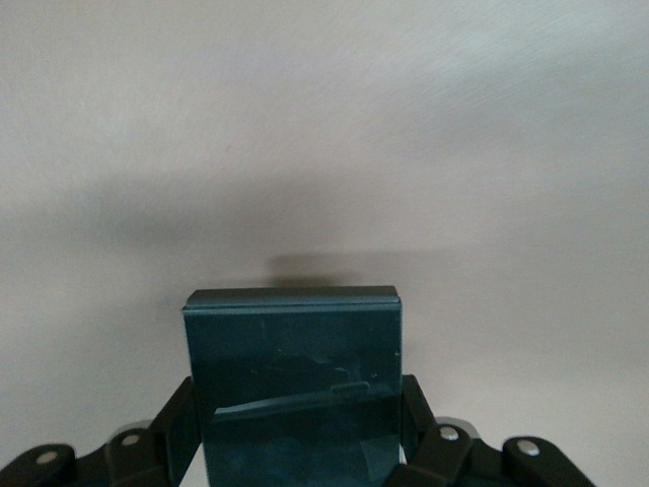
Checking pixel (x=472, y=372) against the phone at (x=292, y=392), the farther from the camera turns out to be pixel (x=472, y=372).
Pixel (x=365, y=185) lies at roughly 17.0 cm from the camera.
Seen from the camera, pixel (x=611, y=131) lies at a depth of 16.2 cm.
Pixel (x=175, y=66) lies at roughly 15.7 cm from the camera.
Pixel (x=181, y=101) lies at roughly 16.1 cm from the camera.
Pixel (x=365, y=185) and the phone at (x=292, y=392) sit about 8.9 cm from each other.
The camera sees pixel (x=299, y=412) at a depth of 13.6 cm.
